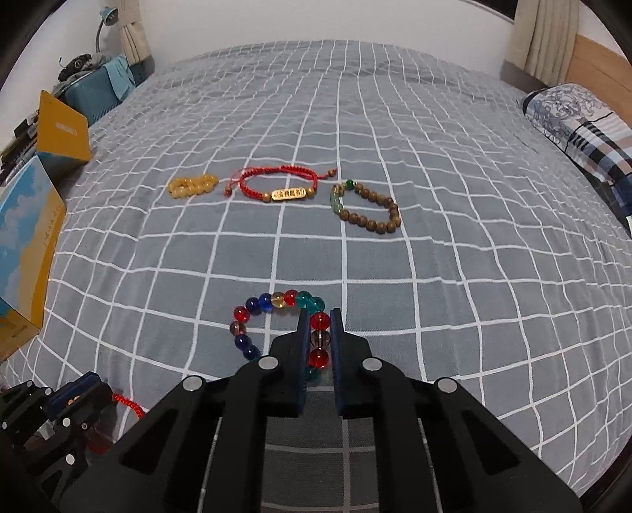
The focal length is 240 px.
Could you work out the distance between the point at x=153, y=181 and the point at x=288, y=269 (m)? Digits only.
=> 0.216
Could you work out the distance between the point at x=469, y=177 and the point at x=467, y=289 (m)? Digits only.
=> 0.161
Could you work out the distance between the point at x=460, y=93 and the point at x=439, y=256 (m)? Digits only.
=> 0.727
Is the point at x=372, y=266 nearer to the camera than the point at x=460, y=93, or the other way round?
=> point at x=372, y=266
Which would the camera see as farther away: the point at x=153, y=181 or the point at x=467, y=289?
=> point at x=153, y=181
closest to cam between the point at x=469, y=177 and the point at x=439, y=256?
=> point at x=439, y=256
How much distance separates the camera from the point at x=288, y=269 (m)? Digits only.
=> 0.168
